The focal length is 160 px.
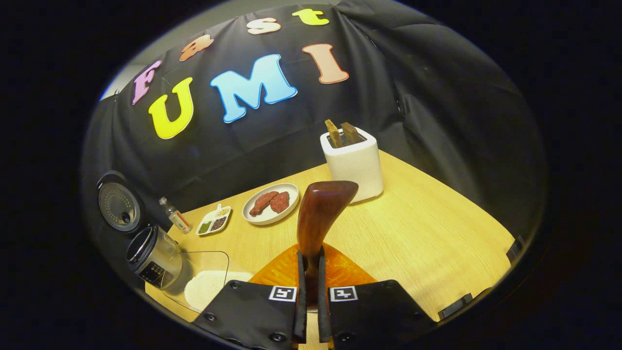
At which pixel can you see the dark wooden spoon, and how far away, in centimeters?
(323, 209), 8.8 centimeters

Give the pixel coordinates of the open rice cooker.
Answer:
[150, 255]

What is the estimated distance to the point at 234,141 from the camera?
2.095 feet

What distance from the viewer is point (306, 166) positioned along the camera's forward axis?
0.760m

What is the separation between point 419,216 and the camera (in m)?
0.264

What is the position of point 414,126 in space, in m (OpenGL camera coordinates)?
(0.507, 0.294, -0.609)

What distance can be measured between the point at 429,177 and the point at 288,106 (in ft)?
2.073

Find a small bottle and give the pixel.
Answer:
(176, 220)

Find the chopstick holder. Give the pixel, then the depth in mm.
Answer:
(354, 163), 314 mm

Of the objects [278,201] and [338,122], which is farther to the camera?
[338,122]

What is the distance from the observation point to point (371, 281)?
7.3 centimetres

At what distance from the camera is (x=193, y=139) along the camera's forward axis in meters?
0.576

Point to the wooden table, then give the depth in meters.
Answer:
[427, 233], 0.219 meters

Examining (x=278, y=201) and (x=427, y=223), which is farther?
(x=278, y=201)

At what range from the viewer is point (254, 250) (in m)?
0.327

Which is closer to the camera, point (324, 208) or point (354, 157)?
point (324, 208)

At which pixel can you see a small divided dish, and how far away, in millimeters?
(214,220), 493 millimeters

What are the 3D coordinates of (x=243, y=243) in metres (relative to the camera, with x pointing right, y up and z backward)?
(-0.189, -0.202, -0.362)

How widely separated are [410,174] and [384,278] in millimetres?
343

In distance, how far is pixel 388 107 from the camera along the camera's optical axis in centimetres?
65.5

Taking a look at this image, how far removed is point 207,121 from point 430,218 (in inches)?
35.55

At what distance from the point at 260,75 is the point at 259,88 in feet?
0.276

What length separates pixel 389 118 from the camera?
0.685m
